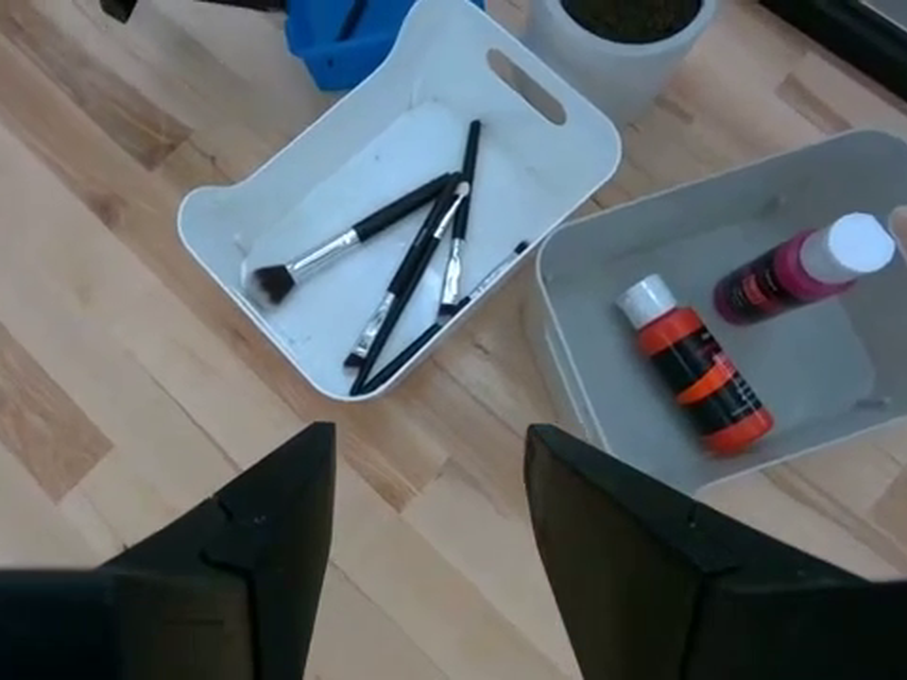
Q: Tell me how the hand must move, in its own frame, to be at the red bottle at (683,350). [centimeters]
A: right by 15.2, then down by 6.1, then forward by 20.6
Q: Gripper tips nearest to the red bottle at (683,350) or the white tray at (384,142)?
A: red bottle
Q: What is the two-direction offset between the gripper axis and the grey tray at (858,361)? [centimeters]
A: right by 26.6, then down by 7.6
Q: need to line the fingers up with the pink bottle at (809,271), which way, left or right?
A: right
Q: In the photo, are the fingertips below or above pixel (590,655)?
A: above
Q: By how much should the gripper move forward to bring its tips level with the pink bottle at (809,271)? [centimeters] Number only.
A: 17.7
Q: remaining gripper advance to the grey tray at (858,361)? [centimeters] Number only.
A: 22.7
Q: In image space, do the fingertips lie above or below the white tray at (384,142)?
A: below
